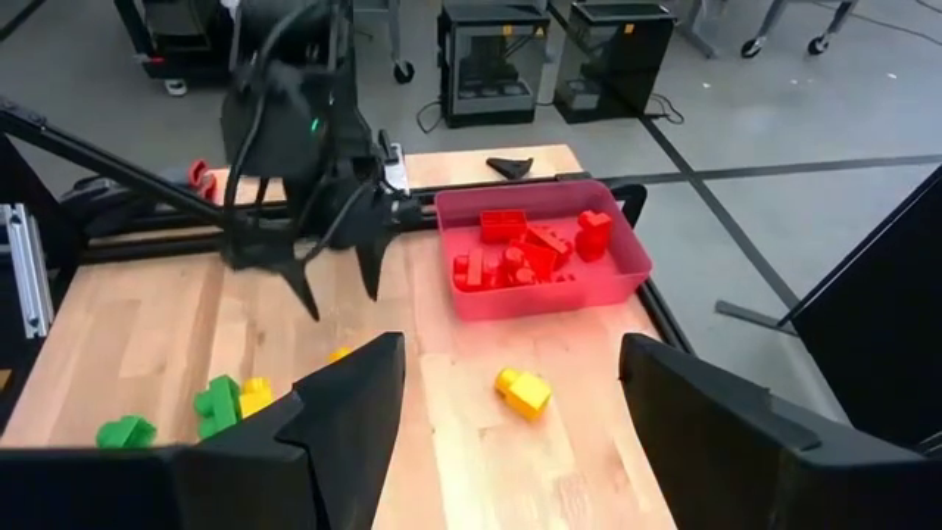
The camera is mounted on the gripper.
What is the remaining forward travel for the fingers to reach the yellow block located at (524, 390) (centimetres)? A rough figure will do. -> 33 centimetres from the fingertips.
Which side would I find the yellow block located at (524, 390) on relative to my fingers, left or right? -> The answer is right.
